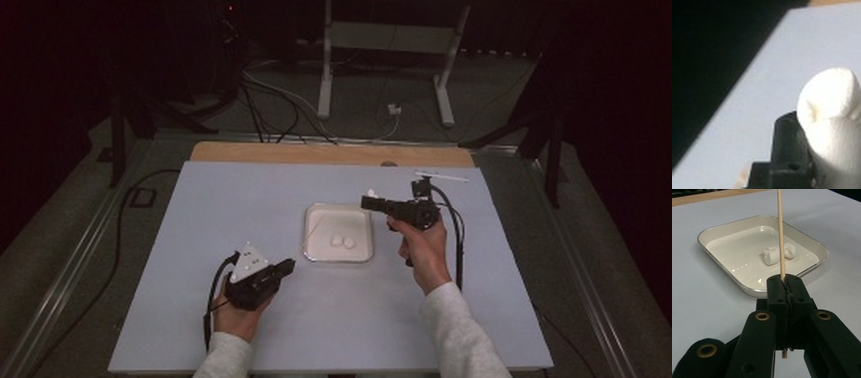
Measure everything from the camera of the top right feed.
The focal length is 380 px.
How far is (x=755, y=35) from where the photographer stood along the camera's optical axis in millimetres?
1119

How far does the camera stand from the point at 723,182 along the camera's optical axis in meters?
0.443

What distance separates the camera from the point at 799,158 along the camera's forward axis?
0.082m

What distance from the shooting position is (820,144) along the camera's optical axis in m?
0.088

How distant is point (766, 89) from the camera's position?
20.12 inches

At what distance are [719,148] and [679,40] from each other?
0.585 m

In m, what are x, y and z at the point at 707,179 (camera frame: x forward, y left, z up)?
(0.474, 0.073, -0.108)

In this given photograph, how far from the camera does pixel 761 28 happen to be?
1.127m

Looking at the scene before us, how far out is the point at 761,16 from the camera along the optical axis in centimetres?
112.6

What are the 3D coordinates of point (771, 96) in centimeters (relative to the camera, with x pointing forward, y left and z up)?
(48.8, -0.8, -0.3)

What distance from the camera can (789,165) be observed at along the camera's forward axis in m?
0.079

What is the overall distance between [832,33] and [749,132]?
0.163 m

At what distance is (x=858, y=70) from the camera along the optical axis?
15.44 inches

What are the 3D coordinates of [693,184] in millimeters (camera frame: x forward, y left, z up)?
(489, 94, -118)
